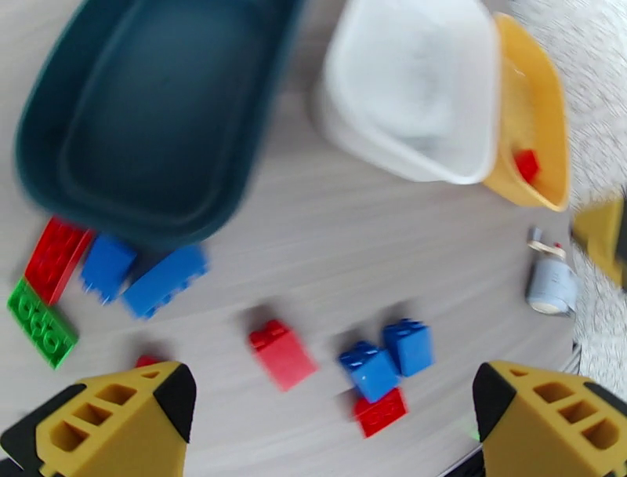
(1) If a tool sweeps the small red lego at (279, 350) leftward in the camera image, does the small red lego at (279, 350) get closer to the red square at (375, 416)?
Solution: no
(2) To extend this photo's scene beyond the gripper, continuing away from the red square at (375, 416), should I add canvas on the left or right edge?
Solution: left
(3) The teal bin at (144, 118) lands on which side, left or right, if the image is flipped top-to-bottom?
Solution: left
